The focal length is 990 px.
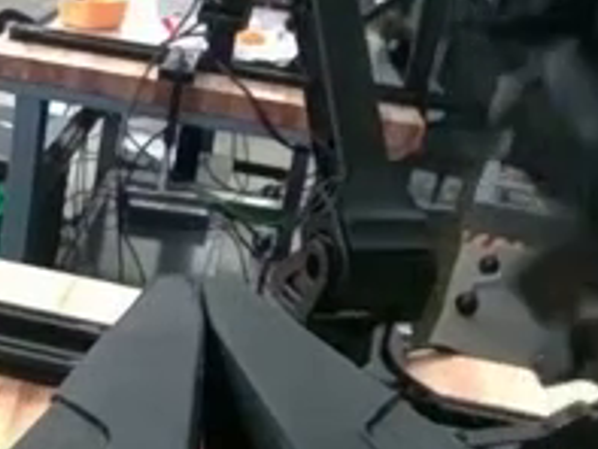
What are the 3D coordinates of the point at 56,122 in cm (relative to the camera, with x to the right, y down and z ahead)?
(-50.3, -21.0, 198.1)

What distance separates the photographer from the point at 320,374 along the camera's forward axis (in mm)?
83

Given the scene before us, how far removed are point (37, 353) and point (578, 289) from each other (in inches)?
15.23

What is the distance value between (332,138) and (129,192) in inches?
84.33

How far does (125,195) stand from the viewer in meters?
2.73

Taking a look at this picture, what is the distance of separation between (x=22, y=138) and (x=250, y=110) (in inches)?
17.55

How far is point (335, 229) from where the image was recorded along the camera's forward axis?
0.64m

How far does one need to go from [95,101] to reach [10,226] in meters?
0.41

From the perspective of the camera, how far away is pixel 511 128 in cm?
51.9

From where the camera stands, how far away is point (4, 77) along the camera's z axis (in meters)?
1.64

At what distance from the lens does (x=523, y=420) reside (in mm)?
745

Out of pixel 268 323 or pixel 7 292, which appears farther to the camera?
pixel 7 292

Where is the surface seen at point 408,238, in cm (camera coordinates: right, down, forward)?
(6.6, 0.8, 64.8)

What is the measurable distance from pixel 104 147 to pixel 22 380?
2.24m

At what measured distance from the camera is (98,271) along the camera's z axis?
8.427ft

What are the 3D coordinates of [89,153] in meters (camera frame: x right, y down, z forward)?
(-0.607, -0.205, 2.786)

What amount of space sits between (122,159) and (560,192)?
2645 mm

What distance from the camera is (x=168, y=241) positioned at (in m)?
2.77

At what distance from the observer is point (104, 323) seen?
2.461ft
